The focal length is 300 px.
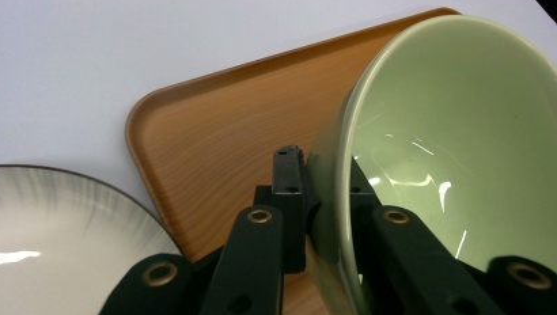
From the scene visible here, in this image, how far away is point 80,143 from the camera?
18.3 cm

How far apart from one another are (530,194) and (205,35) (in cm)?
23.6

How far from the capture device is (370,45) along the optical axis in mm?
291

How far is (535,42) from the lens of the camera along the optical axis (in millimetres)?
393

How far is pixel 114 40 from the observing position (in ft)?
0.70

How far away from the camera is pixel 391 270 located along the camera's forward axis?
60 mm

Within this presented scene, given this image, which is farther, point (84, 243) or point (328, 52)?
point (328, 52)

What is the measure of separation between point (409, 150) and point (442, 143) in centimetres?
1.8

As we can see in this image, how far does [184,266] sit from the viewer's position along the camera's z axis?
0.198 feet

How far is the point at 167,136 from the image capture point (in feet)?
0.65

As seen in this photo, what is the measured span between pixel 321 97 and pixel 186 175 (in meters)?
0.13

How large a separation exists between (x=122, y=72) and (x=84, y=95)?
29 mm

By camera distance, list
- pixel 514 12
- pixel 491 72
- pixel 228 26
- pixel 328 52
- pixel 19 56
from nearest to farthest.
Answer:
pixel 491 72, pixel 19 56, pixel 228 26, pixel 328 52, pixel 514 12

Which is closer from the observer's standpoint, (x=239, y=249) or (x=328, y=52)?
(x=239, y=249)

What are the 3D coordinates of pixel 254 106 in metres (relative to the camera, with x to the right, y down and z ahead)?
(-0.018, -0.039, 0.228)

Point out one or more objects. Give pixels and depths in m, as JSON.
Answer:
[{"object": "plate", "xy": [55, 223], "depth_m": 0.157}]

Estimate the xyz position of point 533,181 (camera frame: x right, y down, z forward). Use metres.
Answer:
(0.120, 0.011, 0.136)

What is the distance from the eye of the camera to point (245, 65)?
0.23m
